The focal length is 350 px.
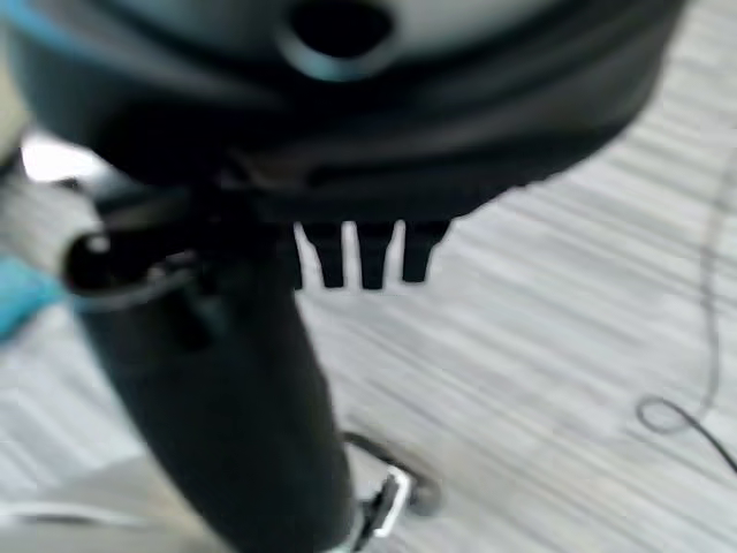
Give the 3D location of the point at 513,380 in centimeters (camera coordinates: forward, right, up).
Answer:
(62.5, 26.0, -16.5)

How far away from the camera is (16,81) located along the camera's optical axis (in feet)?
0.150

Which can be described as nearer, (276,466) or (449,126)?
(449,126)

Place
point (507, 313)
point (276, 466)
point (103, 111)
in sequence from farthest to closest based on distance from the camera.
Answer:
1. point (507, 313)
2. point (276, 466)
3. point (103, 111)

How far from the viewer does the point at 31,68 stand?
0.042 meters

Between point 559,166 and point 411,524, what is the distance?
2.090 ft

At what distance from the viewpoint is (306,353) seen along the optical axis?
97 mm

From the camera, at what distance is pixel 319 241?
11.0 cm

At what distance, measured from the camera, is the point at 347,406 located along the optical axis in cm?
63.3

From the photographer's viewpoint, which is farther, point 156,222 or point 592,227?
point 592,227

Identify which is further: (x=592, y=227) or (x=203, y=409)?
(x=592, y=227)

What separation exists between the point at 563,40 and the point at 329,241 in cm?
8.1

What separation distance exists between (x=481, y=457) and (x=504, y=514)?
0.085m

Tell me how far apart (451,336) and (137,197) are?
0.644 meters

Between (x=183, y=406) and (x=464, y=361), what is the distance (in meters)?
0.624

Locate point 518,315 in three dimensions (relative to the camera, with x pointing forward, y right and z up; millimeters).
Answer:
(669, 290, -51)

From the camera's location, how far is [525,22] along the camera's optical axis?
3.8 cm

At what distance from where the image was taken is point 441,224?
12.2 cm

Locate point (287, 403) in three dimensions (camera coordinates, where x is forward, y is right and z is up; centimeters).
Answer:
(8.6, -2.0, -2.8)

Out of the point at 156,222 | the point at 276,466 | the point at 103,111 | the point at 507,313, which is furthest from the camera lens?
the point at 507,313

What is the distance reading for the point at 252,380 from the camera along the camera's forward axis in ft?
0.250

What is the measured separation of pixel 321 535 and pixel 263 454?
0.057 metres

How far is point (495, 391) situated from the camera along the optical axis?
2.039 ft
